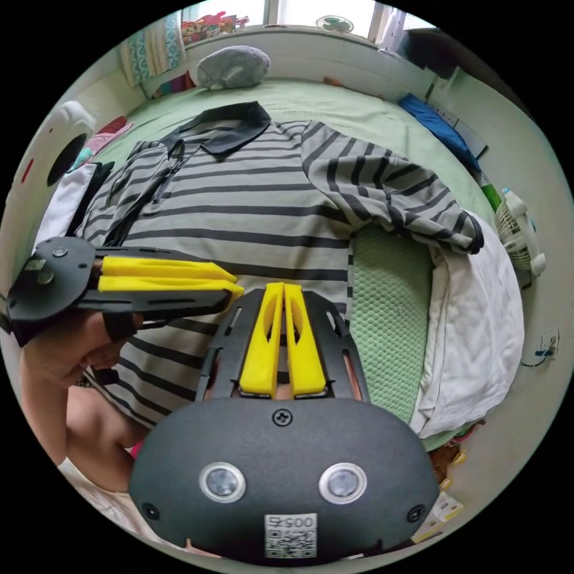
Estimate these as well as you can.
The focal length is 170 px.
From this vantage point, how far off is the spot at (275, 173)? Report lengths in inches.
Answer: 7.0 inches, roughly.
How much distance separates the camera from the spot at (178, 182)? Report lengths in inches.
Answer: Close to 7.4 inches.
Would you say the spot at (261, 241) sits under 3 inches away from the camera? (yes/no)
Answer: no
Next, the distance between the spot at (178, 182) and the spot at (266, 250). Report lengths in inches.
Answer: 7.8 inches
